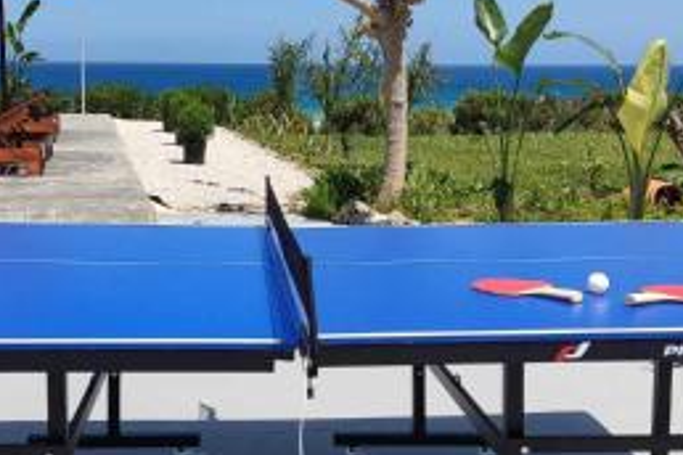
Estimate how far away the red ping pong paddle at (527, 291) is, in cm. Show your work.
Edge pixels: (471, 282), (583, 295)
Physical size ≈ 28.7 cm
Apparent size = sqrt((583 - 471)^2 + (295 - 282)^2) = 113 px
Focal length ≈ 1090 px
Distance from the camera = focal length * physical size / apparent size = 1090 * 28.7 / 113 = 276.8 cm
